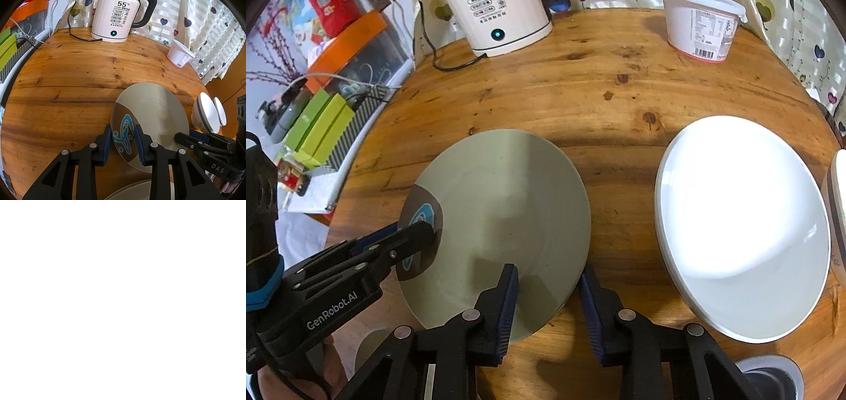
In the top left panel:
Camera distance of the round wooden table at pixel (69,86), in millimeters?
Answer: I'd say 154 mm.
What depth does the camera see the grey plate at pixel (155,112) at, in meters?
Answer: Close to 0.154 m.
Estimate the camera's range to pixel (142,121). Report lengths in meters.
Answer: Somewhere near 0.140 m.
